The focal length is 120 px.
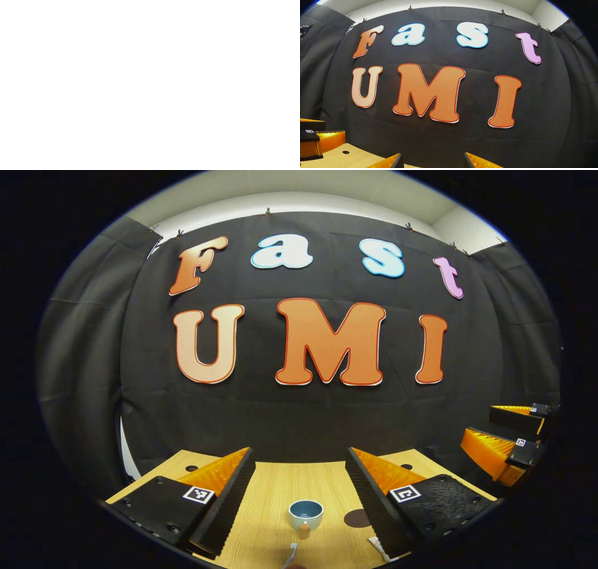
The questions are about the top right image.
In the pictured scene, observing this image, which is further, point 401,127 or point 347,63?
point 347,63

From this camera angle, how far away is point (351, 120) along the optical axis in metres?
0.510

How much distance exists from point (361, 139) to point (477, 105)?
694 mm

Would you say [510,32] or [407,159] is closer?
[407,159]

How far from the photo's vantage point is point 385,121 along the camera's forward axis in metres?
0.503

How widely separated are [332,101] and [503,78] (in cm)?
114.5

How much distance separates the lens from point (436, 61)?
571 mm

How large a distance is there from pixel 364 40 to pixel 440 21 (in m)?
0.593

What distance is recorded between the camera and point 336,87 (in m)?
0.568

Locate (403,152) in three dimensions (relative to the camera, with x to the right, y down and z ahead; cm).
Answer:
(-22.9, 39.9, 47.4)

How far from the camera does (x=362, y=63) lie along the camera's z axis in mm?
601

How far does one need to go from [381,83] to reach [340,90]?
0.408m

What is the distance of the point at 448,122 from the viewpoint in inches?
18.99

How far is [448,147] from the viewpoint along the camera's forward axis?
0.468 m

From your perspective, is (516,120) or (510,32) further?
(510,32)

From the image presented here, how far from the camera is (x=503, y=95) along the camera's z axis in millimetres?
500

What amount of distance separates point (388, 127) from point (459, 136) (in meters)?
0.365

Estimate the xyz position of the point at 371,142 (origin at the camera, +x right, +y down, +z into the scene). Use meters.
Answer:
(-0.443, 0.369, 0.480)

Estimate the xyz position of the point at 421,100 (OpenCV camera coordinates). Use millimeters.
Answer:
(-123, 82, 503)

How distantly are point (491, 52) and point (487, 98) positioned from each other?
0.921 ft

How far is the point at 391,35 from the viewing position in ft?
2.154
